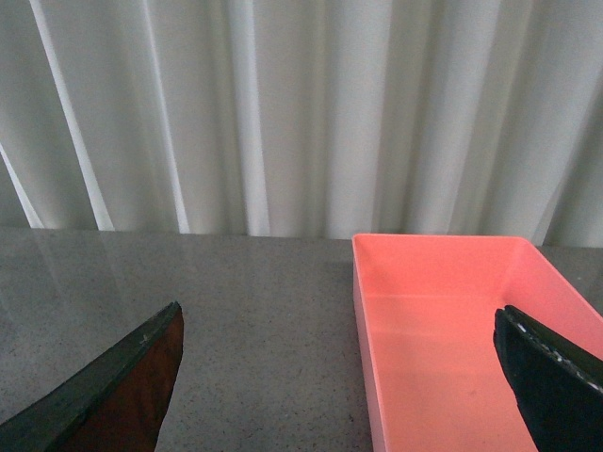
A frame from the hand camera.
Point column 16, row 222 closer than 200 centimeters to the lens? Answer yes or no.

yes

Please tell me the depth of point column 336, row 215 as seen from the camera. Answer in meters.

0.720 meters

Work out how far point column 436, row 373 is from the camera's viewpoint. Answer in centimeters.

44.4 centimeters

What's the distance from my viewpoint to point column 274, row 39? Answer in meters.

0.553 meters

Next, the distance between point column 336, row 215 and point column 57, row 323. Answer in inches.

19.0 inches

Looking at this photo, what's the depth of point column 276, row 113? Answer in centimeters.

61.0 centimeters

